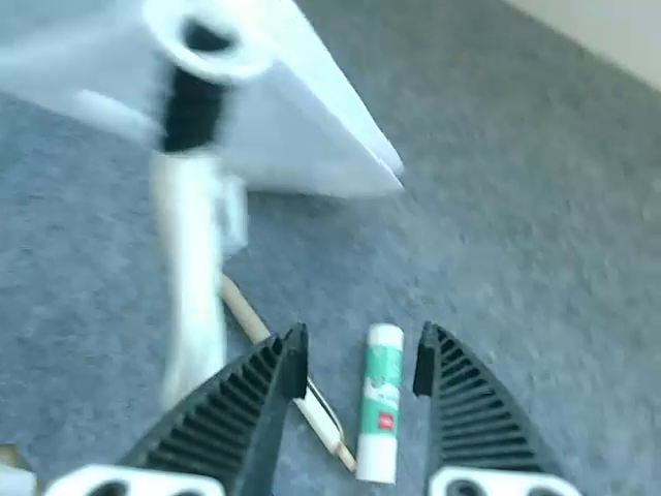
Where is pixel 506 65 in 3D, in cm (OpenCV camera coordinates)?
(14.3, -15.9, 40.6)

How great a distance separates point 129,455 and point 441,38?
0.430m

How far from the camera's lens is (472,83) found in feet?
1.292

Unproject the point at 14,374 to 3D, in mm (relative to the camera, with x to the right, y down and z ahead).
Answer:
(-185, 71, 263)

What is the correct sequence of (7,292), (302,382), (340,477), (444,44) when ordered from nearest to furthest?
(302,382)
(340,477)
(7,292)
(444,44)

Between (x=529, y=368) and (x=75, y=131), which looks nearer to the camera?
(x=529, y=368)

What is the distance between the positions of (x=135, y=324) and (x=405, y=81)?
0.281 meters

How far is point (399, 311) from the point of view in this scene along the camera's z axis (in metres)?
0.284

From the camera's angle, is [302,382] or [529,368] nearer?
[302,382]

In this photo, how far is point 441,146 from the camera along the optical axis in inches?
14.02

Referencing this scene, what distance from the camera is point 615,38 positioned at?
39.8 cm

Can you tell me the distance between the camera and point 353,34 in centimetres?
42.3

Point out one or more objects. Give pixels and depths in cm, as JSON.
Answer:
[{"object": "glue stick", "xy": [380, 402], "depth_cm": 24.1}]

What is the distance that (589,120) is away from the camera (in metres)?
0.374

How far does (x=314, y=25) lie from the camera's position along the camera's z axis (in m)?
0.428

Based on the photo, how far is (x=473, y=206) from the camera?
0.328 meters

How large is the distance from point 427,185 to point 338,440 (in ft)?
0.604

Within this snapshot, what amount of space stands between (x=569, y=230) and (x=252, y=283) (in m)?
0.216
